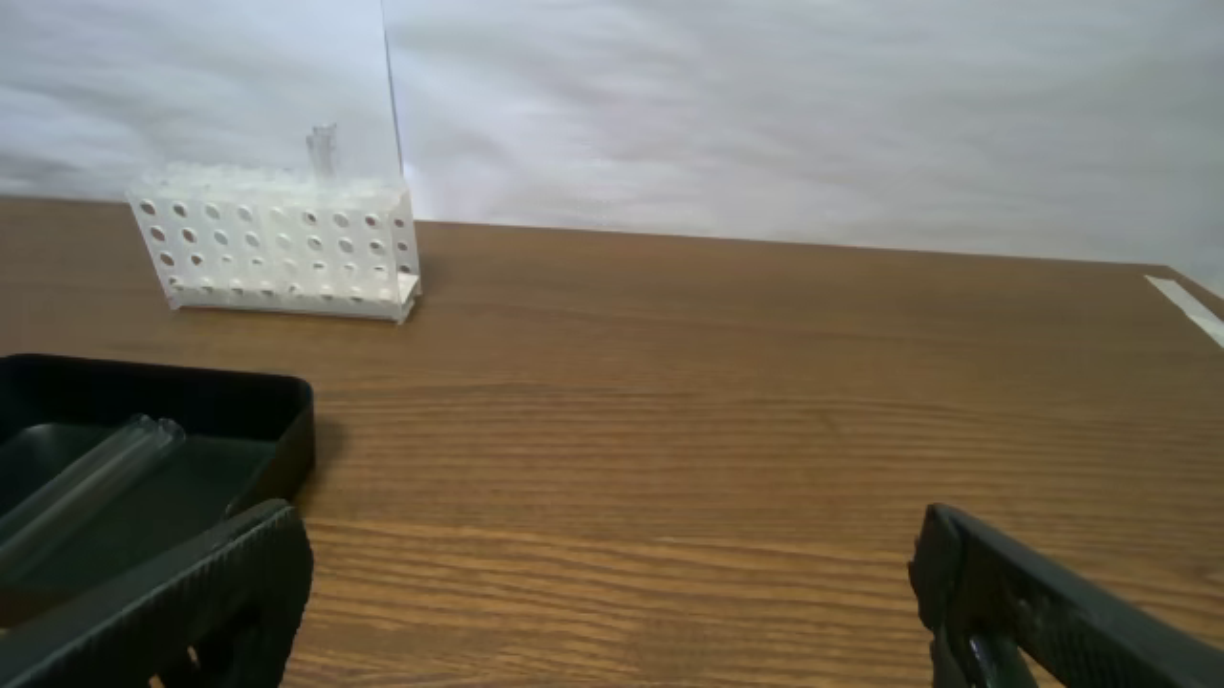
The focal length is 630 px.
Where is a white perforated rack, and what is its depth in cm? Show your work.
Location: (270, 239)
Endpoints: (141, 234), (416, 250)
Size in the image = √((416 − 141)² + (250 − 234)²) = 275 px
Physical size ≈ 18.9 cm
Distance from the camera = focal length × physical size / size in the image = 630 × 18.9 / 275 = 43.3 cm
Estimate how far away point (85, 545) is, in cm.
28.4
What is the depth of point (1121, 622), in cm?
6.5
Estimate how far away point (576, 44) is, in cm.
53.4
